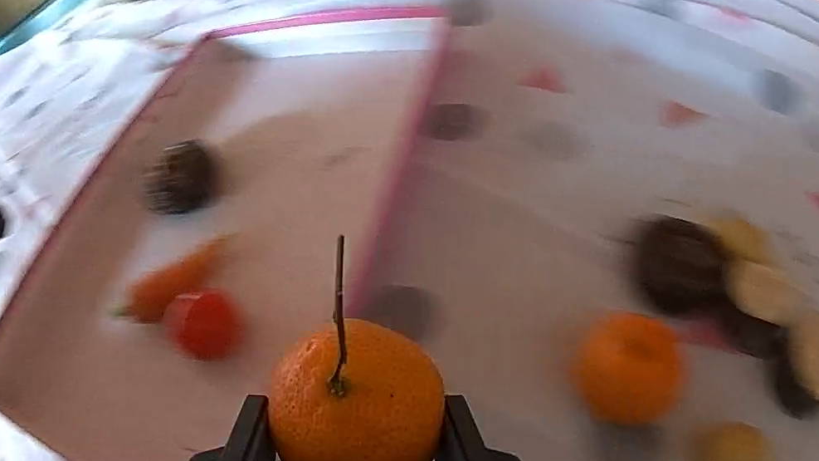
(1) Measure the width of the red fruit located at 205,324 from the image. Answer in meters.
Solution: 0.031 m
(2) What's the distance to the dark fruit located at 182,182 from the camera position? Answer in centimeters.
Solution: 25.4 cm
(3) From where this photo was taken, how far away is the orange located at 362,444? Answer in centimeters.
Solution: 9.7 cm
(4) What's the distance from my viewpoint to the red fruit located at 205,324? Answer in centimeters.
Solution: 20.0 cm
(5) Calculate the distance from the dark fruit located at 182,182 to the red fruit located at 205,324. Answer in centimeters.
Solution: 9.1 cm
